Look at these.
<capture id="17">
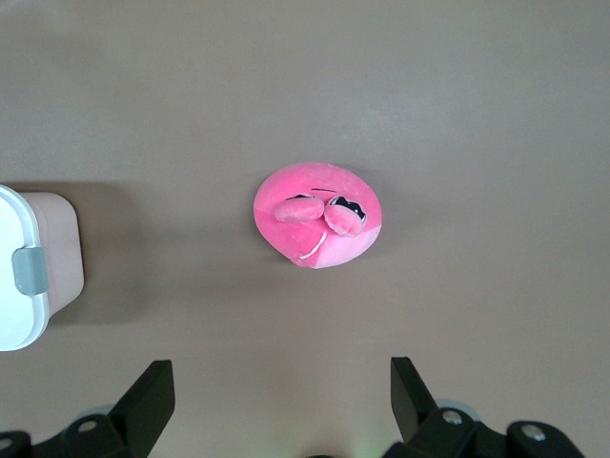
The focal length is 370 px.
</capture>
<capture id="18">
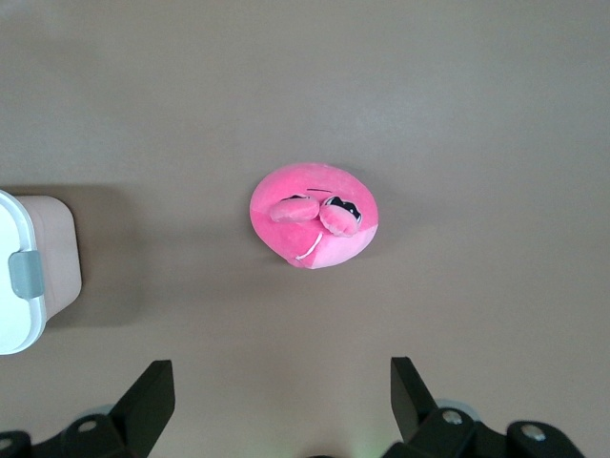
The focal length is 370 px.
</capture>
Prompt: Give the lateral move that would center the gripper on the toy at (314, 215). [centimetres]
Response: right 2.3

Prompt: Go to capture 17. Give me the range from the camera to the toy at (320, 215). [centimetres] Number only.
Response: 45.7

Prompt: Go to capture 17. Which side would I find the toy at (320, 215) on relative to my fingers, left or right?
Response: right

